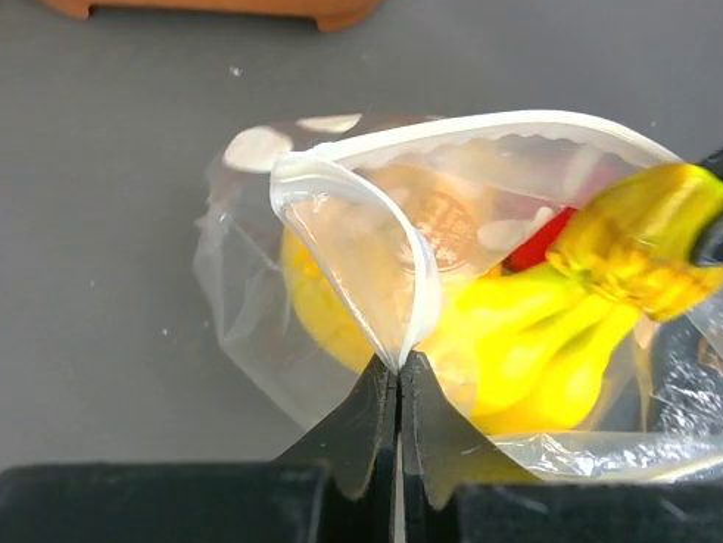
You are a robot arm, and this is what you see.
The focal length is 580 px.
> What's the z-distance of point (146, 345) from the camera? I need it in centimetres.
~30.7 centimetres
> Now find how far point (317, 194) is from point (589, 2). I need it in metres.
~0.340 metres
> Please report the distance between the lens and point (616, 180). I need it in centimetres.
~16.1 centimetres
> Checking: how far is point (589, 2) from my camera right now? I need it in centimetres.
~39.1 centimetres
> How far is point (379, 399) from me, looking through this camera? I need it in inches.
~4.4 inches
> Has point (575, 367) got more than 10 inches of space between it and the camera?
No
